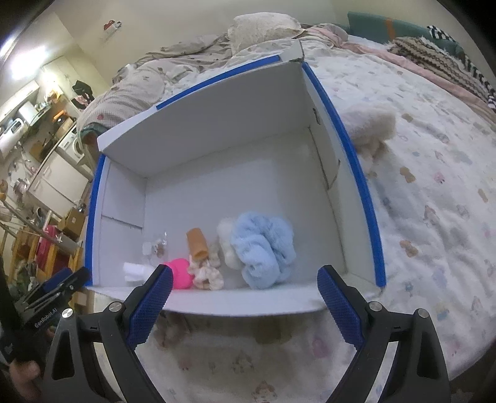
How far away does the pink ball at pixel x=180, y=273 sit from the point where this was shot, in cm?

Around 24.3 cm

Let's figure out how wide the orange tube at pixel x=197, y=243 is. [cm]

Around 2.7 cm

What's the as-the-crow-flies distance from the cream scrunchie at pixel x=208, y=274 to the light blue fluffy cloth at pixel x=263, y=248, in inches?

Around 3.3 in

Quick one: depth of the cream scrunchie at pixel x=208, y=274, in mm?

Around 227 mm

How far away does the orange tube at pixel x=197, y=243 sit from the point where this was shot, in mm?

Around 245 mm

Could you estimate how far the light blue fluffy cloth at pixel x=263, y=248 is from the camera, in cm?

Around 19.3 cm

